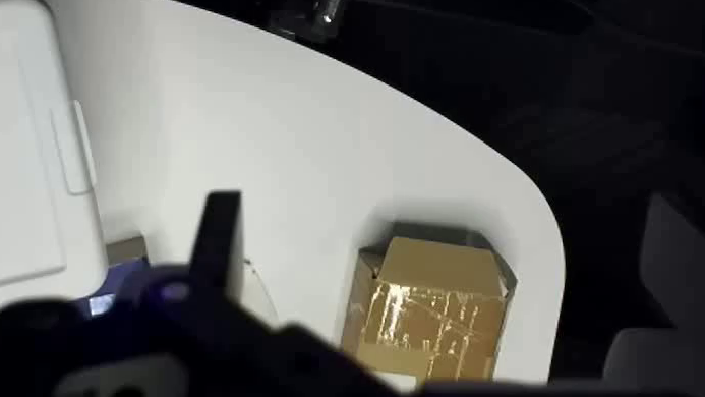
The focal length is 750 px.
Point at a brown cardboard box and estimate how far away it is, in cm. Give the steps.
Pixel: (428, 288)
Opposite edges: (349, 301), (502, 327)
Apparent size = √((502 - 349)² + (327 - 301)²) = 155 px
Physical size ≈ 13.9 cm
Distance = focal length · physical size / apparent size = 750 · 13.9 / 155 = 67.3 cm
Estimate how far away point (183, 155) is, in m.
0.627
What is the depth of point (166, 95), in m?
0.614
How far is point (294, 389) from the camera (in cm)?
8.7
